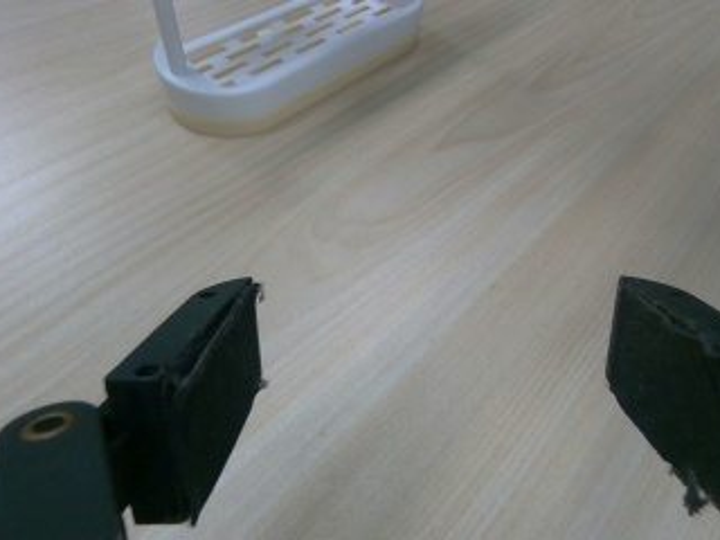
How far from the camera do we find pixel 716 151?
0.864 ft

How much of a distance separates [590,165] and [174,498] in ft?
0.81

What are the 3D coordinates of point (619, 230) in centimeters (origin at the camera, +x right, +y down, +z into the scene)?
(12.4, -1.9, 22.3)

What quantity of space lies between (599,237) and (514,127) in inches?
3.17

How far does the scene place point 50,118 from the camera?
24.0cm

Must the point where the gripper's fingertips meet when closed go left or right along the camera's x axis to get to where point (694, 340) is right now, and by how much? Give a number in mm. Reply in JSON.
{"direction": "right", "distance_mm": 30}

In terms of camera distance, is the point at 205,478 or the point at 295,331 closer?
the point at 205,478

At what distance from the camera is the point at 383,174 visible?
23.4cm

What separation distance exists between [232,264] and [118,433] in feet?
0.45

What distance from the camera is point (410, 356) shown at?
0.18 m

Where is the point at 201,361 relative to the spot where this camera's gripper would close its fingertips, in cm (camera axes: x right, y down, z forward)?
(-4.1, 0.6, -4.0)

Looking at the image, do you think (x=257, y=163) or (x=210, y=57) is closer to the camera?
(x=257, y=163)

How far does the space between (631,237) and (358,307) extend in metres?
0.14

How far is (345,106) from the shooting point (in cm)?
26.1

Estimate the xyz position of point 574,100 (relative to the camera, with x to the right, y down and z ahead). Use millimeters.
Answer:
(128, -101, 281)

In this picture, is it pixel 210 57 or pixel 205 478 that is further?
pixel 210 57

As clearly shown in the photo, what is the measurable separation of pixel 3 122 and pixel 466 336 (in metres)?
0.23

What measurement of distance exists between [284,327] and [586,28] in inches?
12.11

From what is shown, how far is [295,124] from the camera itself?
25.0cm

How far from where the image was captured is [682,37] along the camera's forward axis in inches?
13.29

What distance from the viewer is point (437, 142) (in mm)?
250

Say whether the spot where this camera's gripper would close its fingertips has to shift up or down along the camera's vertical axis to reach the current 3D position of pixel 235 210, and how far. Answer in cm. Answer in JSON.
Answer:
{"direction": "up", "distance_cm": 3.3}

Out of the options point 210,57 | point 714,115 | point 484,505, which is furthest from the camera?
point 714,115

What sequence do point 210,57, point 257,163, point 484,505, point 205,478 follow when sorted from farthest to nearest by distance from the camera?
point 210,57 → point 257,163 → point 484,505 → point 205,478

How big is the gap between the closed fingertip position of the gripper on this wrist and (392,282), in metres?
0.09

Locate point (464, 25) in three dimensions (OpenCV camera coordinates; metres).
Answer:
(0.070, -0.164, 0.322)

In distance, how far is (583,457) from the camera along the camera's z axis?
161 mm
